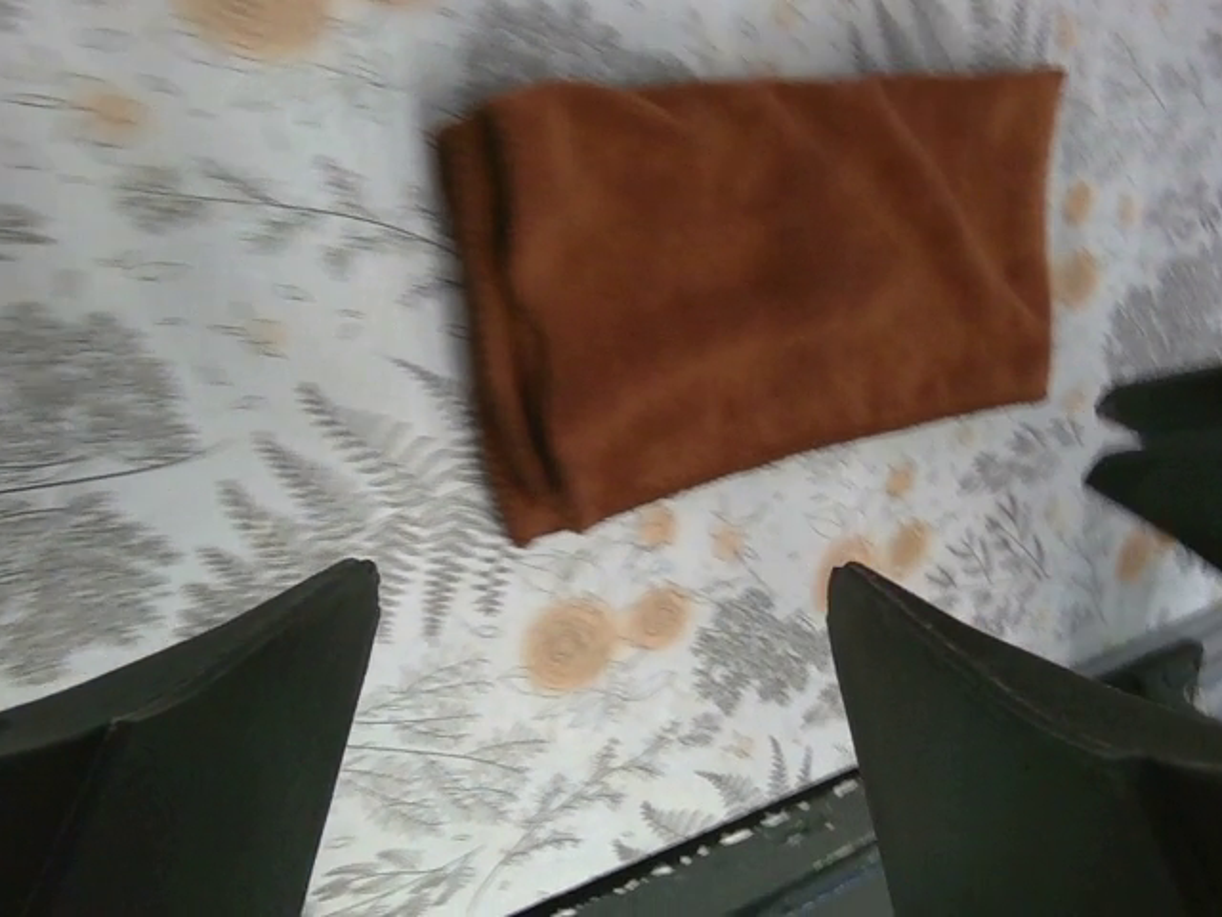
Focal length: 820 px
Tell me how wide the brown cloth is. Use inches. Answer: 6 in
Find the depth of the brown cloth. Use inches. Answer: 12 in
